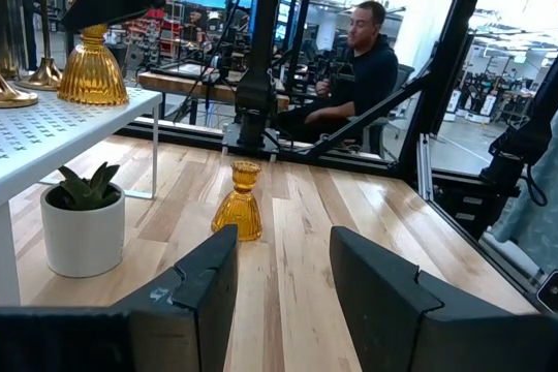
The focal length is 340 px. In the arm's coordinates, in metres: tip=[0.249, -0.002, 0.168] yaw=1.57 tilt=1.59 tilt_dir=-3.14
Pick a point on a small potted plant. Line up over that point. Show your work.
Small potted plant: at (83, 221)
Spot straight below the gripper: below the image
Gap right in the image ≈ -0.161 m
Gap up in the image ≈ 0.187 m
Image right, in the arm's axes = (cos(yaw), sin(yaw)) = (cos(1.57), sin(1.57)) = (0.001, 1.000)
Image up, in the arm's axes = (-sin(yaw), cos(yaw)) = (-1.000, 0.001)
Move = gap right * image right + gap up * image up = -0.161 * (0.001, 1.000) + 0.187 * (-1.000, 0.001) = (-0.187, -0.161) m
Target = tip + move = (0.249, -0.002) + (-0.187, -0.161) = (0.062, -0.163) m
Distance to move = sqrt((-0.187)^2 + (-0.161)^2) = 0.247 m
Already lined up (within 0.02 m)? 0.247 >= 0.02, so no
